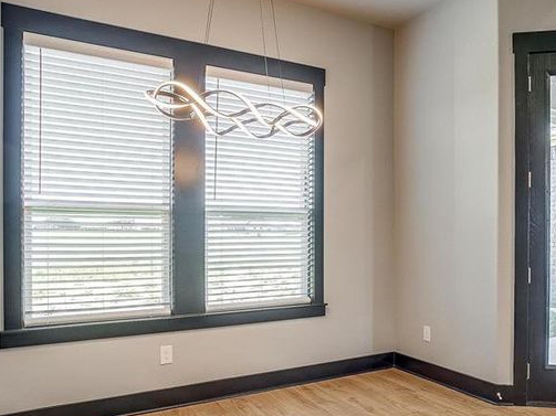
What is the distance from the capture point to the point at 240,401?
142 inches

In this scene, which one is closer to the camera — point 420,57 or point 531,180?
point 531,180

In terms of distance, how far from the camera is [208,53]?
382cm

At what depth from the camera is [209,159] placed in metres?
3.80

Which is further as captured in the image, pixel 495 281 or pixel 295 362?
pixel 295 362

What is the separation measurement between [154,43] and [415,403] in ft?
10.1

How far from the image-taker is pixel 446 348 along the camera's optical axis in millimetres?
3759

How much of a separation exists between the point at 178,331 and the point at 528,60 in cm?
308

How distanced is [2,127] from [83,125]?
42 cm

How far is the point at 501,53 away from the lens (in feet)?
11.2

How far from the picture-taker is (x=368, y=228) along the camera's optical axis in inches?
171

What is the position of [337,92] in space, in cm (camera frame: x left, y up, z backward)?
(-52, 97, -428)

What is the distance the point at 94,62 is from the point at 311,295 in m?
2.25

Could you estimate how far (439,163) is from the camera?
392 centimetres

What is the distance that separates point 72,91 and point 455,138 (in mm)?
2642

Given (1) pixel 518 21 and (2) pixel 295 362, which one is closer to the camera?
(1) pixel 518 21

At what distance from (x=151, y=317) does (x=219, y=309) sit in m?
0.47

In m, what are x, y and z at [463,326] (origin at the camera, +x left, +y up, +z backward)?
(-1.41, -0.90, -3.60)

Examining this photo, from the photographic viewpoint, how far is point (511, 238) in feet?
10.9

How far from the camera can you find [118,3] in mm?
3600

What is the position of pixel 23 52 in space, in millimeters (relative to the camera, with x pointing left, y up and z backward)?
(1478, 915, -3376)
